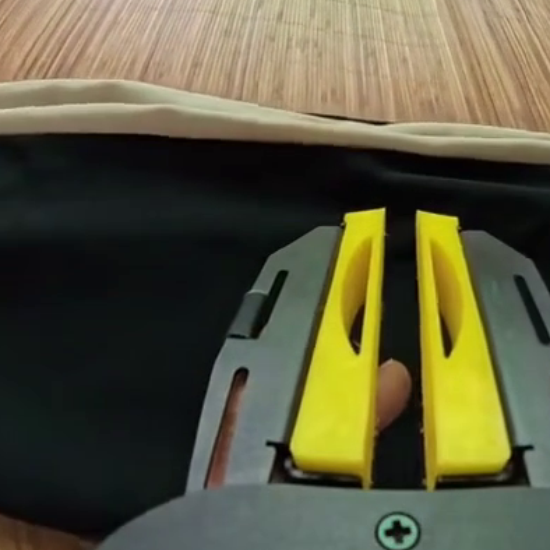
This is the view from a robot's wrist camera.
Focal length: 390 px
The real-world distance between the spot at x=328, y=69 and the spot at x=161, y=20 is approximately 16.8 cm.
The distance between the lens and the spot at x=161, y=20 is 32.3 cm.
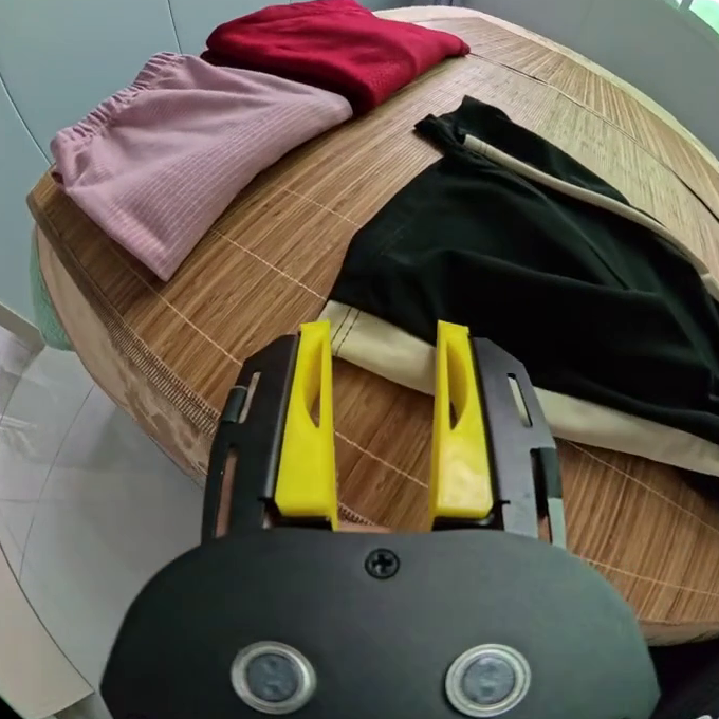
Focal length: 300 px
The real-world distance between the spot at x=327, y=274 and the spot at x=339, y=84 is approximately 27.8 cm.
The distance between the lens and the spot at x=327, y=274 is 22.5 cm.
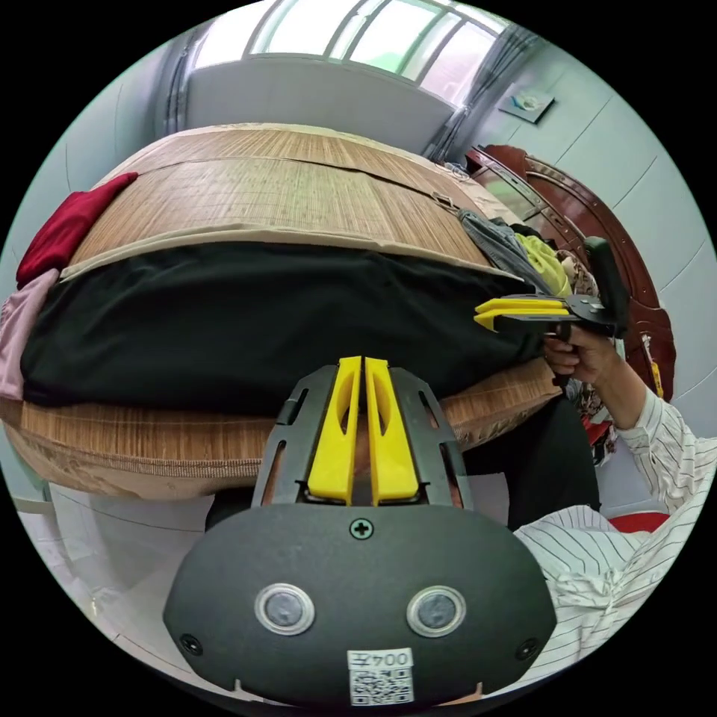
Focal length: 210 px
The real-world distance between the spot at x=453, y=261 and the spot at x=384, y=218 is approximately 21.1 cm.
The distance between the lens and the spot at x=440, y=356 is 27.6 cm.
